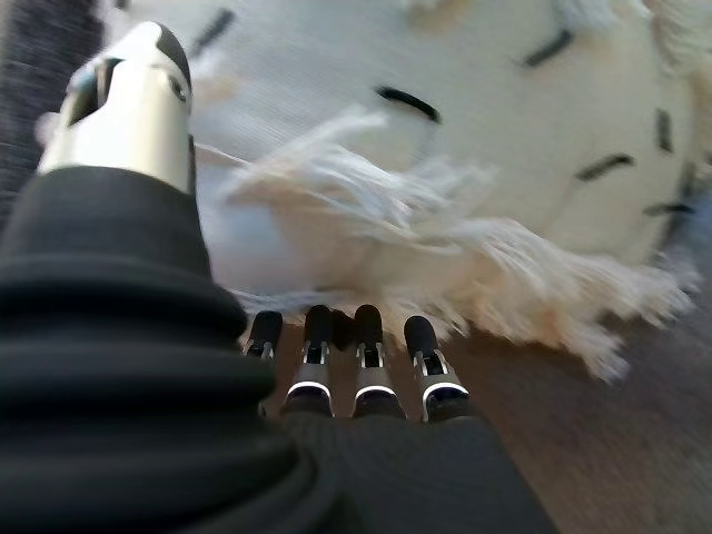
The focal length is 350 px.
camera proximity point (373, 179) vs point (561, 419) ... point (373, 179)
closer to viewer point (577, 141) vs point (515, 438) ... point (577, 141)
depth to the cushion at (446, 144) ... 121 mm
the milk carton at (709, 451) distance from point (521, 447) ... not in view
